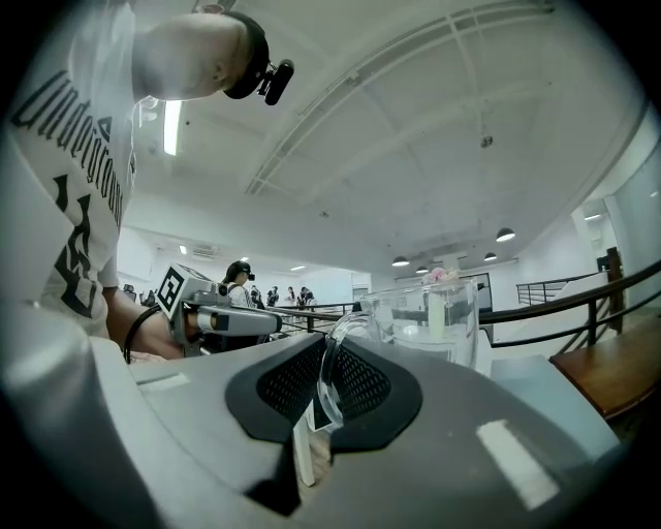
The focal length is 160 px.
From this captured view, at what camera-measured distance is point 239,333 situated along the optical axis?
165mm

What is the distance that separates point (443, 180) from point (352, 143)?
2.250 m

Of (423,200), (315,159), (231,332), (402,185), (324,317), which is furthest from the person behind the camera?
(423,200)

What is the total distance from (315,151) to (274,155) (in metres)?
0.748

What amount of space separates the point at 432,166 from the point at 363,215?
222.0 cm

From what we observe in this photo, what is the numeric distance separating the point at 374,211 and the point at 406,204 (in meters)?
0.894

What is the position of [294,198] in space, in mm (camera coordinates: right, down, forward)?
(-941, -1523, 3699)

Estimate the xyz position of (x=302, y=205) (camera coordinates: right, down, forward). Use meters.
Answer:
(-0.763, -1.373, 3.757)

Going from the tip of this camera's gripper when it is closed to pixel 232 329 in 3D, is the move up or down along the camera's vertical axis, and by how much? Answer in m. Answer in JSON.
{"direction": "down", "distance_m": 0.031}

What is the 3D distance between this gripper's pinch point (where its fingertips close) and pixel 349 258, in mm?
4837

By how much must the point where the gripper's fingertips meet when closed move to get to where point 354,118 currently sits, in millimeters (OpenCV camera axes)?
(335, -2143, 1719)

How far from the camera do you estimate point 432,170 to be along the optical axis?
2686 mm

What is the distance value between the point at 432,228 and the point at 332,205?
11.984 feet

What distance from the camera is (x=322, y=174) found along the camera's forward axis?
115.74 inches

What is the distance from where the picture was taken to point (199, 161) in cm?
204.0

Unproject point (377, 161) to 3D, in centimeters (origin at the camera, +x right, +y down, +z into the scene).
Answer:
(86.1, -188.1, 264.6)

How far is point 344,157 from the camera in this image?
8.450ft

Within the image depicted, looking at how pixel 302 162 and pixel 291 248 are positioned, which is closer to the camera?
pixel 302 162

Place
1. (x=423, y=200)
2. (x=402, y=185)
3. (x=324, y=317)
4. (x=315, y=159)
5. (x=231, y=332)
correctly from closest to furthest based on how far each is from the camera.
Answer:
(x=231, y=332) → (x=324, y=317) → (x=315, y=159) → (x=402, y=185) → (x=423, y=200)

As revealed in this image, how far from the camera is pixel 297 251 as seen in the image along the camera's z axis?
3.831 m

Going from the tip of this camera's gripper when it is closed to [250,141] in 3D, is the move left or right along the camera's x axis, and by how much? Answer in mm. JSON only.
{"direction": "left", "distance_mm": 1273}

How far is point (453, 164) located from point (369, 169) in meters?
1.787

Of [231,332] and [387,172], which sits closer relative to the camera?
[231,332]

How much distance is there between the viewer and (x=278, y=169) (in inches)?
106.13

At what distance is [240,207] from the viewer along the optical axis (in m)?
2.928

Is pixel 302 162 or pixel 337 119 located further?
pixel 302 162

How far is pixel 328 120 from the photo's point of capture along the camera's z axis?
1864mm
